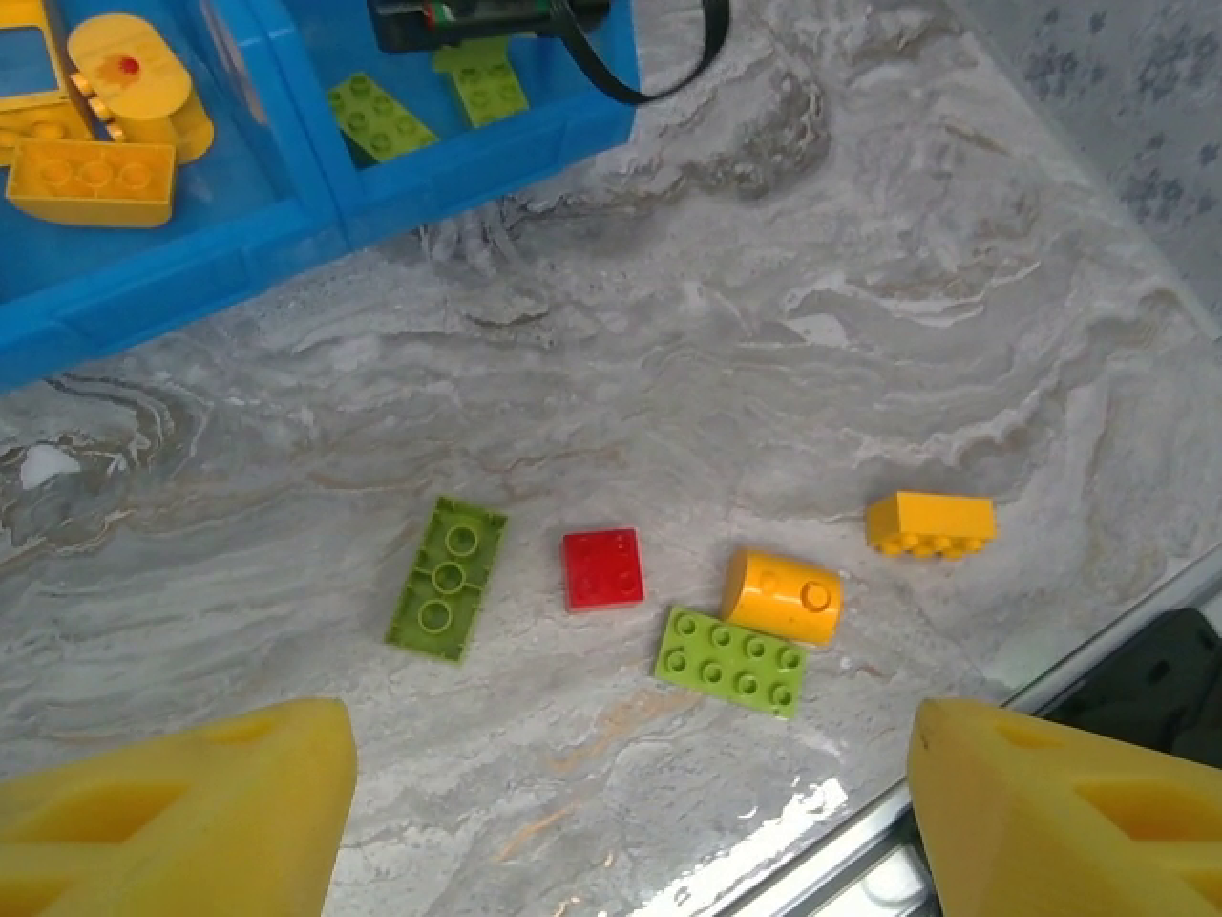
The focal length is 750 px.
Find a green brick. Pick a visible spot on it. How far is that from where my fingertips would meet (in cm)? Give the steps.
Where the fingertips would meet: at (630, 741), depth ≈ 9.3 cm
Green brick: at (715, 658), depth ≈ 32.2 cm
Ahead = object depth − fingertip depth = 32.2 − 9.3 = 22.9 cm
Right of the fingertips ≈ 3.9 cm
Down from the fingertips ≈ 5.0 cm
Total distance = √(ahead² + right² + down²) = √(22.9² + 3.9² + 5.0²) = 23.8 cm
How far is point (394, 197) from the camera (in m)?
0.319
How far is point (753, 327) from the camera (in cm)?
38.9
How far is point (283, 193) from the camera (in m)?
0.333
